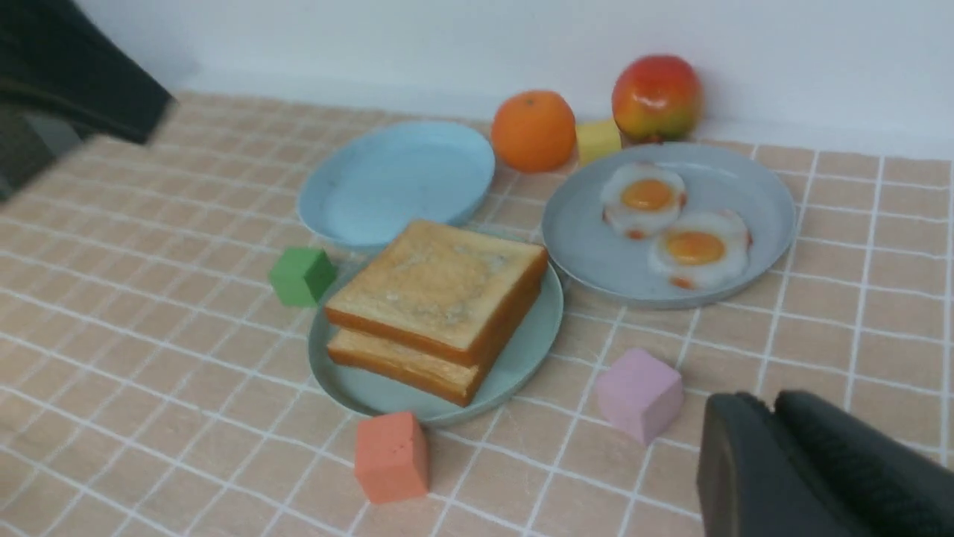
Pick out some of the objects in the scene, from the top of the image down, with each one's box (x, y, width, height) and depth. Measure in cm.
1. red apple: [612, 54, 92, 89], 57.2 cm
2. orange fruit: [490, 90, 86, 83], 59.8 cm
3. yellow cube: [576, 119, 46, 47], 59.1 cm
4. light blue plate: [297, 121, 199, 131], 65.7 cm
5. gray plate: [541, 142, 255, 167], 54.7 cm
6. fried egg: [601, 163, 85, 76], 55.5 cm
7. fried egg: [648, 210, 104, 79], 49.7 cm
8. toast bread slice: [324, 220, 224, 147], 46.2 cm
9. green cube: [269, 248, 67, 59], 53.2 cm
10. green plate: [309, 261, 254, 166], 47.6 cm
11. toast bread slice: [327, 329, 166, 78], 44.3 cm
12. pink cube: [596, 348, 87, 97], 38.6 cm
13. red cube: [354, 412, 75, 92], 38.6 cm

